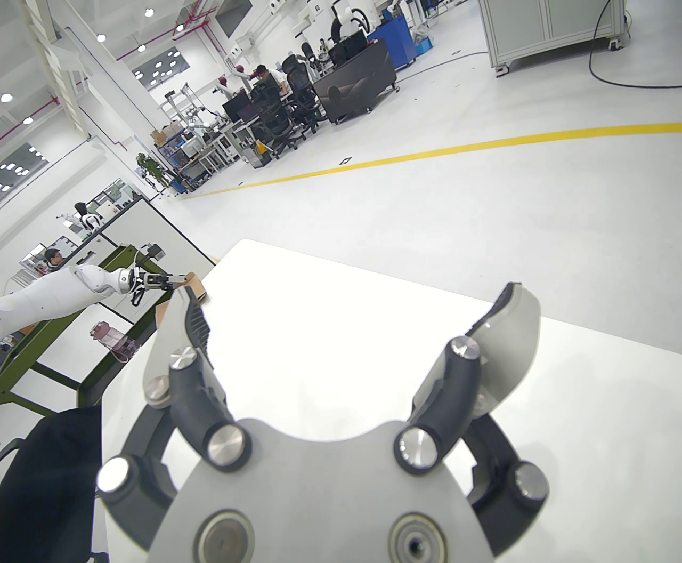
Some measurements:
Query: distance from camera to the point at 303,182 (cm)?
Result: 285.0 cm.
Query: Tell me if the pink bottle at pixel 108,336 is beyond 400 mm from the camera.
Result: Yep.
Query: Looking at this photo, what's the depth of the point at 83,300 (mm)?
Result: 618 mm.
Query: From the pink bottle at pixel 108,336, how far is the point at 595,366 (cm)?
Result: 127.2 cm.
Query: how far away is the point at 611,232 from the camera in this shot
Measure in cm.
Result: 84.9 cm.
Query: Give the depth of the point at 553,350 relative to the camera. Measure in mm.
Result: 226 mm.
